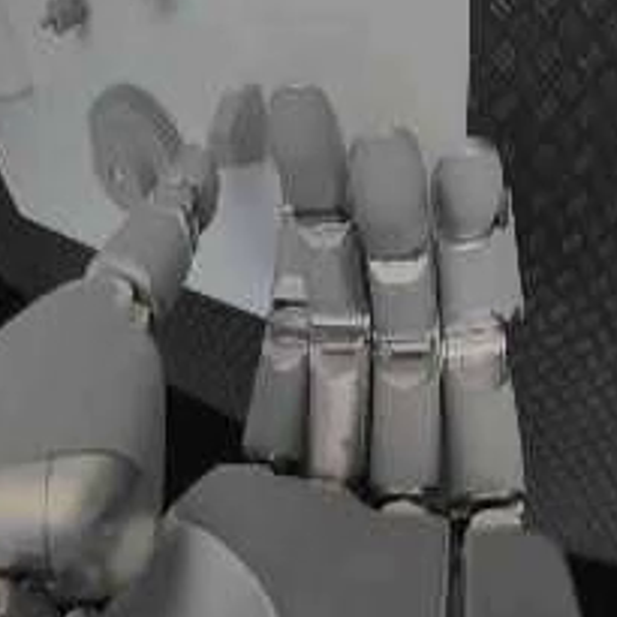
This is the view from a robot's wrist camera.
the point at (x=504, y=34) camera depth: 96 millimeters.
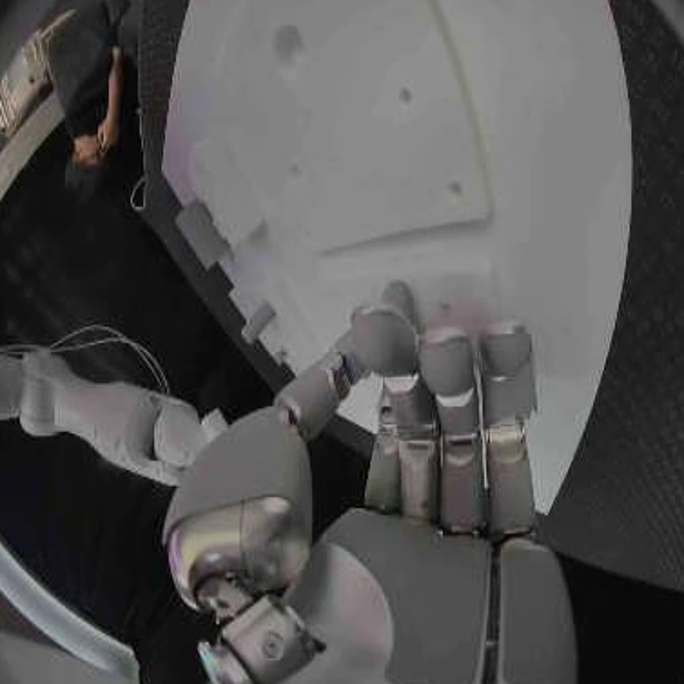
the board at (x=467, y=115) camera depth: 59 millimeters.
